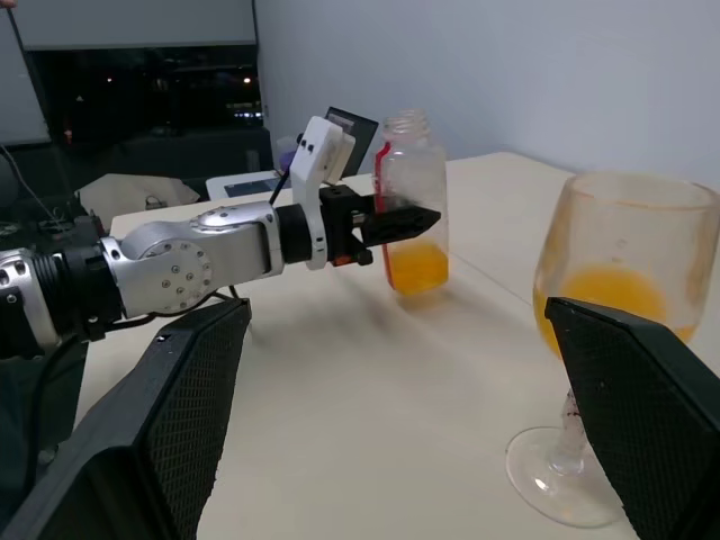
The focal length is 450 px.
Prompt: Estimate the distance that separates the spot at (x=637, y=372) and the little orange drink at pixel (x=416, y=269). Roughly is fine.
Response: 338 mm

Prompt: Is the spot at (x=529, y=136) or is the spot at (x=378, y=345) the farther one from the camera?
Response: the spot at (x=529, y=136)

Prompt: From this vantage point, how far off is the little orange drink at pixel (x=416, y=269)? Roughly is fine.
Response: 409 mm

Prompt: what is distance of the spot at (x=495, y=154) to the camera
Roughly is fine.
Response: 890 mm

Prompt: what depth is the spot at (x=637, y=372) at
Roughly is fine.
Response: 72 mm

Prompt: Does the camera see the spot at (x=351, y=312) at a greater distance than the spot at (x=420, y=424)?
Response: yes

